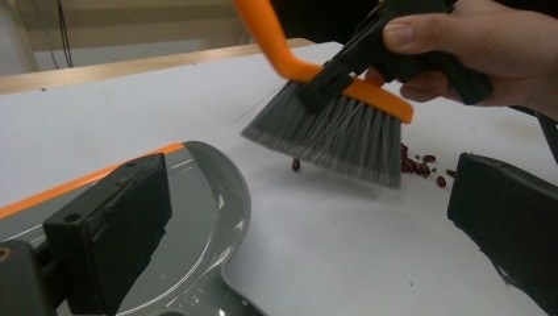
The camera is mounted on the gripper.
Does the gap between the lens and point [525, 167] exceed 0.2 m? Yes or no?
yes
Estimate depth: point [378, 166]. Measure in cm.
roughly 23 cm
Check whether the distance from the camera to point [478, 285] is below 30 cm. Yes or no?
yes
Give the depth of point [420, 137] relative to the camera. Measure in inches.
roughly 15 in
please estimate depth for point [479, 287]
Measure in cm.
roughly 21 cm
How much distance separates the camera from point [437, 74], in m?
roughly 0.22 m
